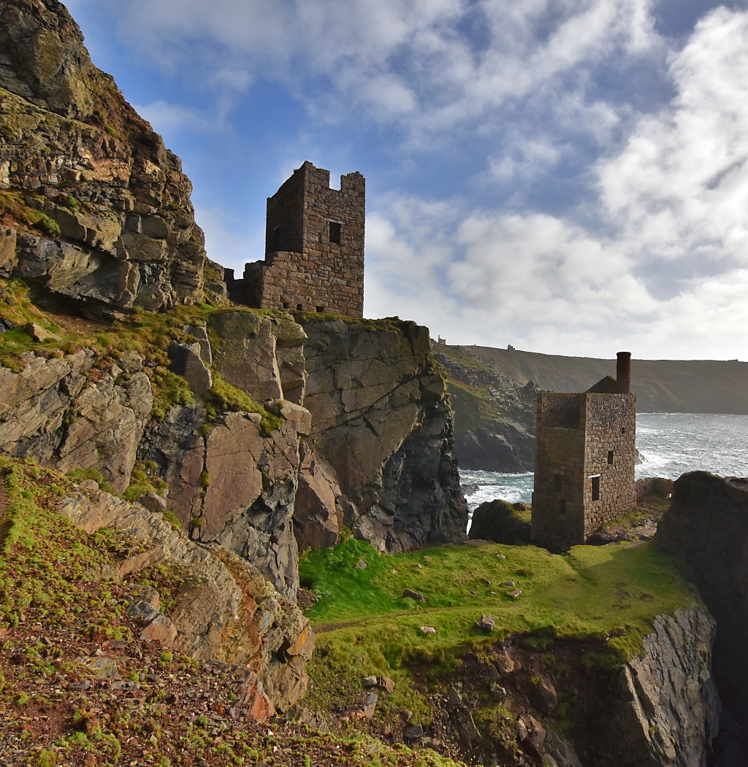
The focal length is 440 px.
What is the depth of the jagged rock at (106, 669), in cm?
518.8
